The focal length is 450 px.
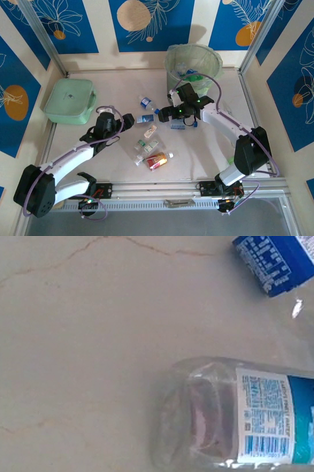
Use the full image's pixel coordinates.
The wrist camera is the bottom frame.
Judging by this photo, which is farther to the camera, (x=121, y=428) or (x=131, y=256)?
(x=131, y=256)

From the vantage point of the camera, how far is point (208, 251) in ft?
0.90

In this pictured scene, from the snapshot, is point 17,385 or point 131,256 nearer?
point 17,385

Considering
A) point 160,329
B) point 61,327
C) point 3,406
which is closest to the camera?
point 3,406

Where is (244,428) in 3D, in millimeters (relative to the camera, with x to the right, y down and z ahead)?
(37, 31, 188)

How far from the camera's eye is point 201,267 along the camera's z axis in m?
0.27

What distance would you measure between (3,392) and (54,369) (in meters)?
0.03

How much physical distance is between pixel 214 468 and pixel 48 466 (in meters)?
0.07

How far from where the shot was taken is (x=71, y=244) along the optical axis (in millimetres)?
234

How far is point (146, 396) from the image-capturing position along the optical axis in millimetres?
227

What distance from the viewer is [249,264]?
0.27m

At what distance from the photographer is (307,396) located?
203mm

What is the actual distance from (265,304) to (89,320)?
0.383 feet

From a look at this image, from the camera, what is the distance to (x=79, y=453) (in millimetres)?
204

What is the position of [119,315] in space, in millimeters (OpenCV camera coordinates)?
(-18, -20, 234)

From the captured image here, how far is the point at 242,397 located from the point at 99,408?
6.7 cm

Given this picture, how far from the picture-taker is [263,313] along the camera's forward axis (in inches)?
10.97
